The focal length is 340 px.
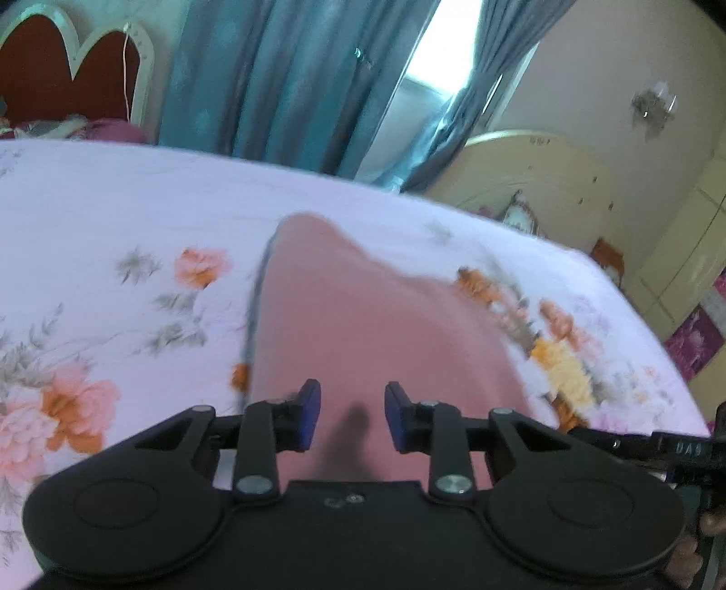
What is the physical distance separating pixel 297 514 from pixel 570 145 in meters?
1.827

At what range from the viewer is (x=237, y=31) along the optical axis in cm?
81.5

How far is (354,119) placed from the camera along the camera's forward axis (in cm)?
111.7

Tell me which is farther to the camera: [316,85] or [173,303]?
[316,85]

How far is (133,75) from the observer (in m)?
0.844

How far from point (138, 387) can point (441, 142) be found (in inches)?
52.68

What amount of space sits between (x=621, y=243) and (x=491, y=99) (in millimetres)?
1358

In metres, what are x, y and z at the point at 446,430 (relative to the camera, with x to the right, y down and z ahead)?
(0.025, 0.033, 0.086)

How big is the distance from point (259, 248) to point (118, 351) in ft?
0.578

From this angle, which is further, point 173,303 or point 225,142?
point 225,142

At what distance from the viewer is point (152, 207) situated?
0.312 metres

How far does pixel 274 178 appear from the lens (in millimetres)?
452

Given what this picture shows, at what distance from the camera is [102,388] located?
16.3 cm

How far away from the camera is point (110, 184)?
0.315 m

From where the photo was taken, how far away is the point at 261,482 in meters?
0.062

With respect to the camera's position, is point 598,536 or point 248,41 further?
point 248,41

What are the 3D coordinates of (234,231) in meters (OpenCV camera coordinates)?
(-0.125, -0.080, 0.332)
